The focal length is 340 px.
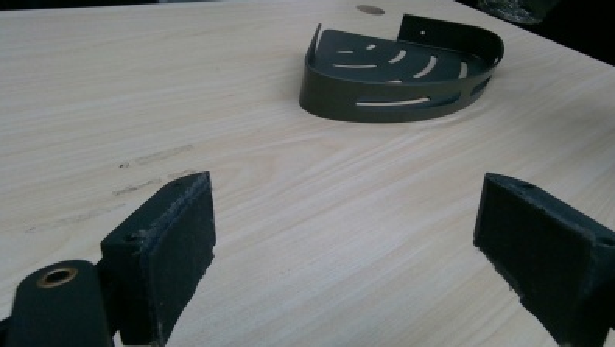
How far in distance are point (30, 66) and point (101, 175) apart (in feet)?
0.574

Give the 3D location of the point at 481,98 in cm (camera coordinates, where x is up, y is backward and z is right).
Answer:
(8.4, -37.2, 19.6)

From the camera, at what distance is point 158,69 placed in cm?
33.5

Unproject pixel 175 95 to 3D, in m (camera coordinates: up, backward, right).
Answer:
(0.070, -0.305, -0.119)

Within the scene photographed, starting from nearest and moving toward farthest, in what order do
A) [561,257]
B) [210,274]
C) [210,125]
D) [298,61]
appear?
1. [561,257]
2. [210,274]
3. [210,125]
4. [298,61]

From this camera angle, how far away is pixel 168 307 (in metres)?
0.073

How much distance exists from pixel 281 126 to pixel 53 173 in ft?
0.536

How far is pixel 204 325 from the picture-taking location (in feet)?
0.546

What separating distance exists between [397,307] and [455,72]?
330 mm

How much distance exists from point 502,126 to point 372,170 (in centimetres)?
16.7

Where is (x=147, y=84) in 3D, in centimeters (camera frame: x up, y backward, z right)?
(8.2, -31.4, -14.8)

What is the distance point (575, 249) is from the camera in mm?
66

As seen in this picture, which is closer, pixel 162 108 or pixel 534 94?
pixel 162 108

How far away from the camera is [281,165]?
25.5 centimetres

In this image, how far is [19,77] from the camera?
299 mm

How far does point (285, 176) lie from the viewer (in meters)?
0.248

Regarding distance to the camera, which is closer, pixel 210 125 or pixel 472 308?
pixel 472 308

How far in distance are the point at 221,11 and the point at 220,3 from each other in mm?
31

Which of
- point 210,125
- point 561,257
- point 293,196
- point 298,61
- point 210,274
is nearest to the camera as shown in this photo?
point 561,257

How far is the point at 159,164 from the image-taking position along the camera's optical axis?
0.793 ft

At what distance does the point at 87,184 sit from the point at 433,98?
29.9 centimetres

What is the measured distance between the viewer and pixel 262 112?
0.303 m

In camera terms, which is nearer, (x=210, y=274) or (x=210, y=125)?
(x=210, y=274)
